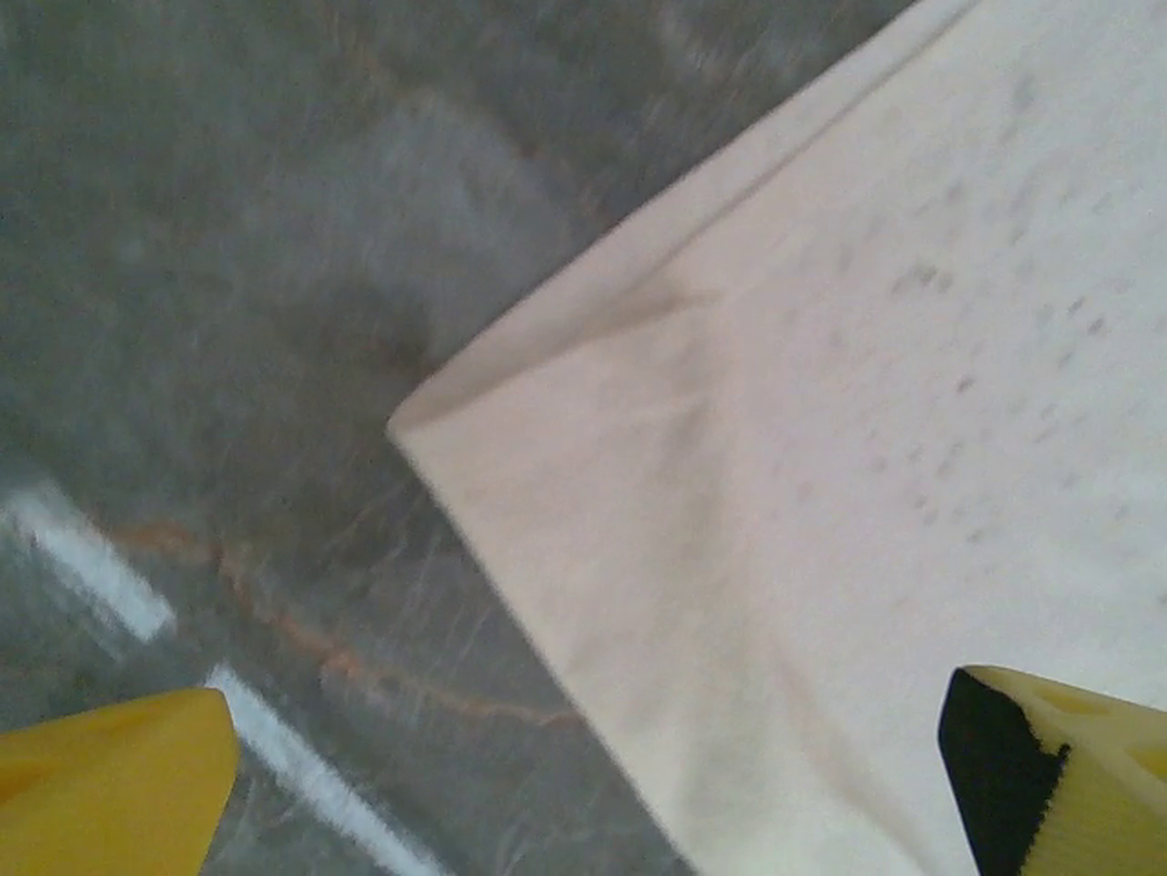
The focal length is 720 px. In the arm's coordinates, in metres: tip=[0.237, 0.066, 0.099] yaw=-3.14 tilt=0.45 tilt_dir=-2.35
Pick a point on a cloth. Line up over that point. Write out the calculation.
Cloth: at (815, 448)
Going straight down, the gripper lands at: (471, 537)
Offset right in the image: about 0.097 m
Offset up in the image: about 0.017 m
Image right, in the arm's axes = (cos(yaw), sin(yaw)) = (cos(-3.14), sin(-3.14)) = (-1.000, -0.002)
Image up, in the arm's axes = (-sin(yaw), cos(yaw)) = (0.002, -1.000)
Move = offset right * image right + offset up * image up = 0.097 * (-1.000, -0.002) + 0.017 * (0.002, -1.000) = (-0.097, -0.017) m
Target = tip + move = (0.237, 0.066) + (-0.097, -0.017) = (0.140, 0.049) m
Distance to move = sqrt((-0.097)^2 + (-0.017)^2) = 0.098 m
Already lined up (within 0.02 m)? 0.098 >= 0.02, so no
